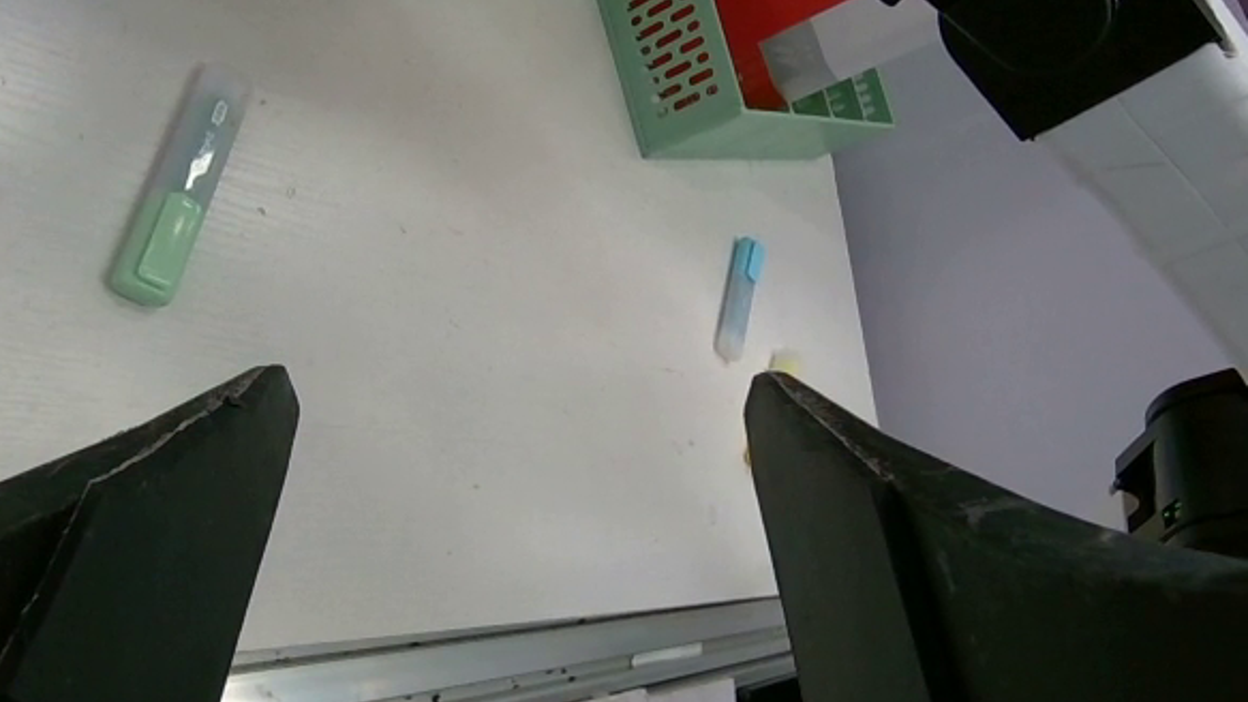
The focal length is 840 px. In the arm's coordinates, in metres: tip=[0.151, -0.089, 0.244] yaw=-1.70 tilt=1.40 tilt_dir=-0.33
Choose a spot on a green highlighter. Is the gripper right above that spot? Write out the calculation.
Green highlighter: pixel (150, 262)
Where the gripper would land: (45, 519)
Error right in the picture: about 0.010 m
Error up in the picture: about 0.098 m
Picture right, in the arm's axes = (cos(yaw), sin(yaw)) = (cos(-1.70), sin(-1.70)) = (-0.129, -0.992)
Picture up, in the arm's axes = (-sin(yaw), cos(yaw)) = (0.992, -0.129)
Move = error right * picture right + error up * picture up = 0.010 * (-0.129, -0.992) + 0.098 * (0.992, -0.129) = (0.096, -0.023) m
Goal = tip + move = (0.151, -0.089) + (0.096, -0.023) = (0.247, -0.112) m
Distance to move = sqrt(0.096^2 + (-0.023)^2) = 0.099 m
Lined up (within 0.02 m)? 0.099 >= 0.02, so no
